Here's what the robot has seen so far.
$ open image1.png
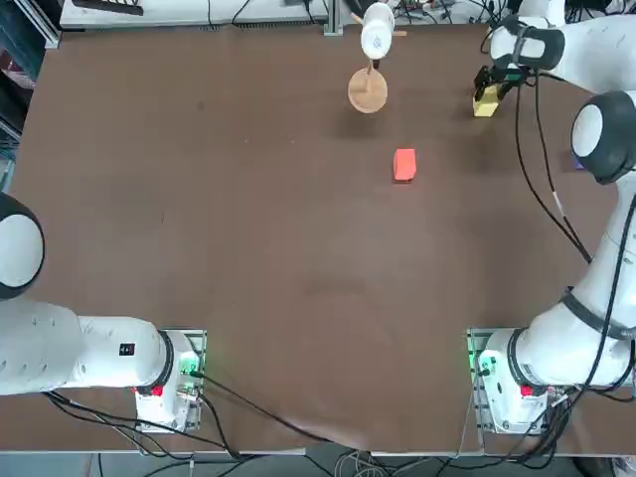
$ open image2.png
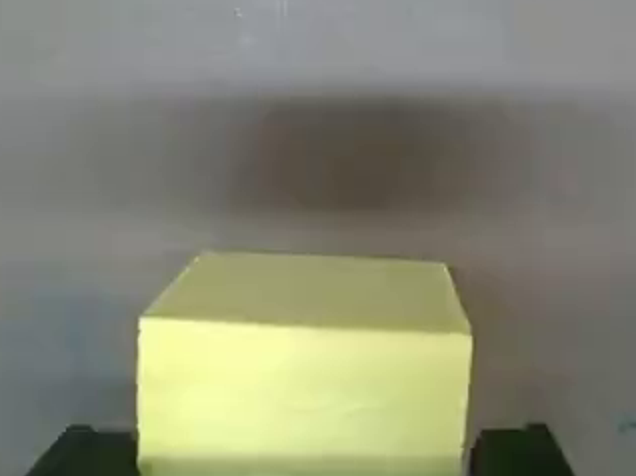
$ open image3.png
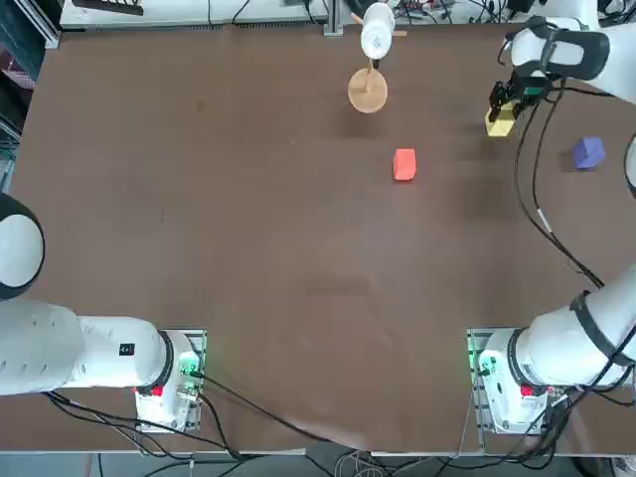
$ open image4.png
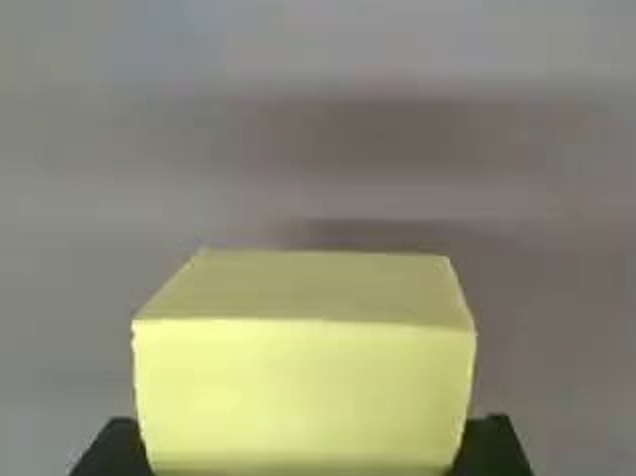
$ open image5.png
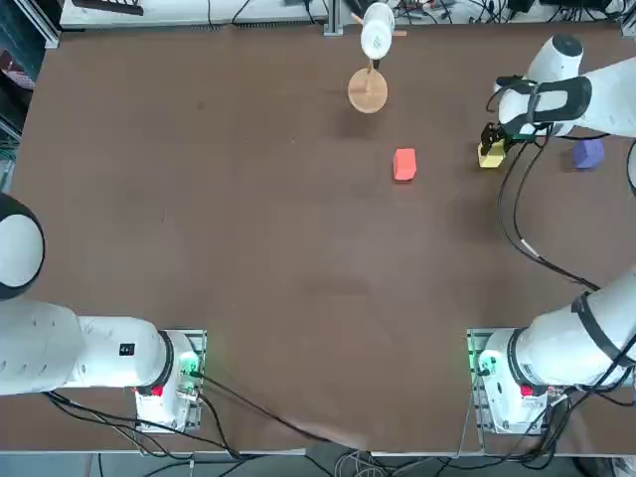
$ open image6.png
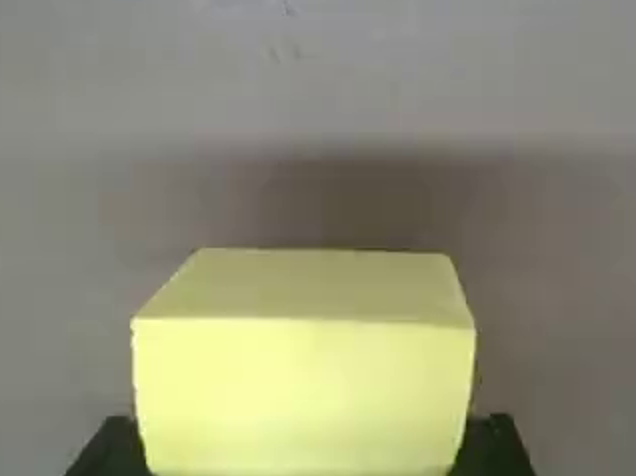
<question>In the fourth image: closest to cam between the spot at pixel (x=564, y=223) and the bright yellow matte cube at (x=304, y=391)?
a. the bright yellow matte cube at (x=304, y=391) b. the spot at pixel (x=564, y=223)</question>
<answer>a</answer>
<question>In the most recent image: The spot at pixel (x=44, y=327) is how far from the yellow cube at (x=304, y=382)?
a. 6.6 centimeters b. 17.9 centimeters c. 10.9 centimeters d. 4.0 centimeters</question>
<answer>c</answer>
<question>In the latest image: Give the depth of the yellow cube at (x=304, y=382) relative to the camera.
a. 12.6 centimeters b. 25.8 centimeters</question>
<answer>a</answer>
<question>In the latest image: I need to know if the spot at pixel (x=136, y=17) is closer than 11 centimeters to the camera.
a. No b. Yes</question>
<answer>a</answer>
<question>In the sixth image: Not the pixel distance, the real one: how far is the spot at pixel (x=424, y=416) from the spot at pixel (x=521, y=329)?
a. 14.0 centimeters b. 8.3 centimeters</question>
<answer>b</answer>
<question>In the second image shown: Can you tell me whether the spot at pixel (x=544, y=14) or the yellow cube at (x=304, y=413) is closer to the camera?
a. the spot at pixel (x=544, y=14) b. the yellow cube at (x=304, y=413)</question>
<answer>b</answer>
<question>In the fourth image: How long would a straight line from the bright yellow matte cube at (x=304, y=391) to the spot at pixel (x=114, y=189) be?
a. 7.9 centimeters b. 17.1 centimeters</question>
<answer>b</answer>
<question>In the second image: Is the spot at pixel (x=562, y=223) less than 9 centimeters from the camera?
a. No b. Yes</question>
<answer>a</answer>
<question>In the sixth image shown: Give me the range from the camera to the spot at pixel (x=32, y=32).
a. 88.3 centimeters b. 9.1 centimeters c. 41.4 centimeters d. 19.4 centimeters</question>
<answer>d</answer>
